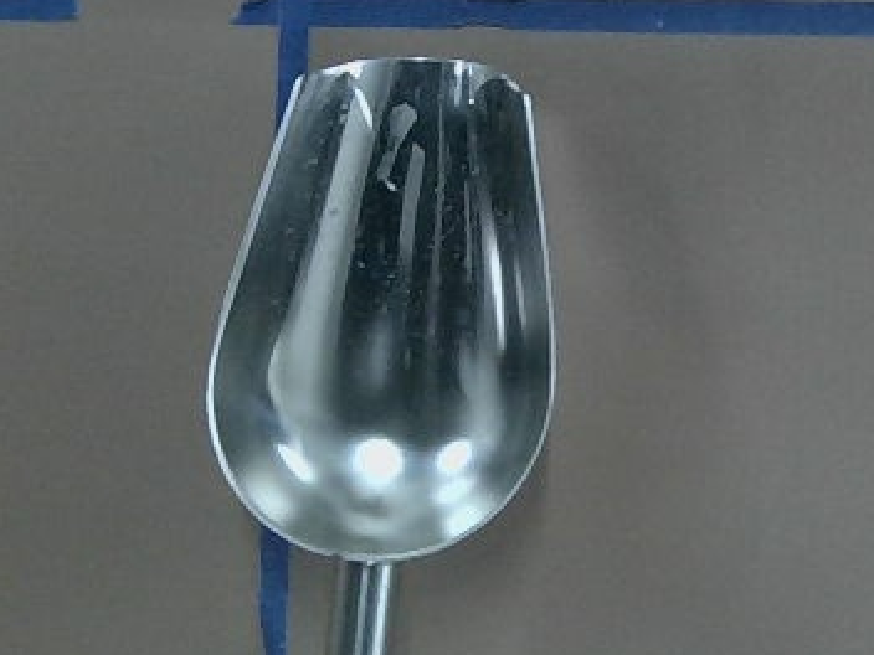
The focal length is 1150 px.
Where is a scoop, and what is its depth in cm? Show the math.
Location: (378, 398)
Edges: (229, 481), (522, 481)
Apparent size = 522 - 229 = 293 px
Real size ~ 8.3 cm
Depth = focal length * real size / apparent size = 1150 * 8.3 / 293 = 32.6 cm
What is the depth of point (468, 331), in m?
0.34
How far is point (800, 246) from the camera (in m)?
0.34
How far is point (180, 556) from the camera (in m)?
0.37
